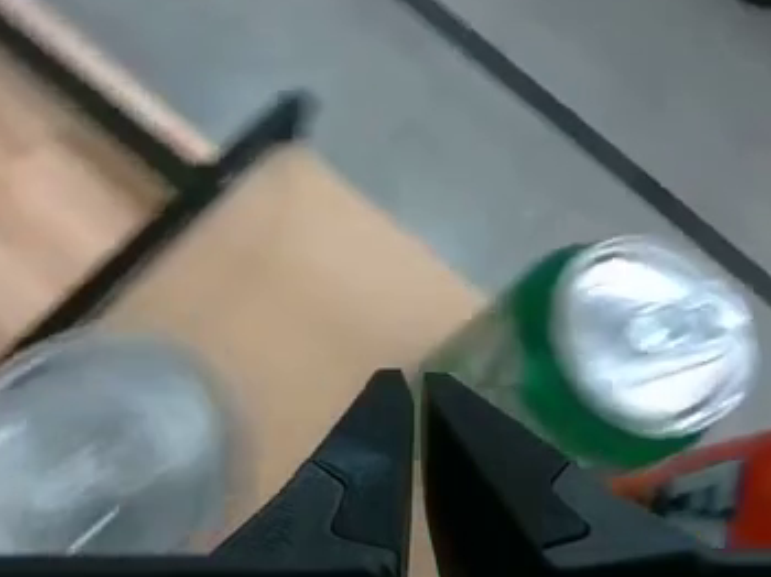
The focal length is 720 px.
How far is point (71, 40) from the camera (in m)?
0.470
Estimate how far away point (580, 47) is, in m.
1.794
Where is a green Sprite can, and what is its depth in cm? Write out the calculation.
Pixel: (609, 351)
Opposite edges: (512, 285), (721, 416)
Size in the image = sqrt((721 - 512)**2 + (416 - 285)**2) = 247 px
Real size ~ 6.2 cm
Distance from the camera = focal length * real size / size in the image = 720 * 6.2 / 247 = 18.1 cm
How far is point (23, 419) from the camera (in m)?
0.142
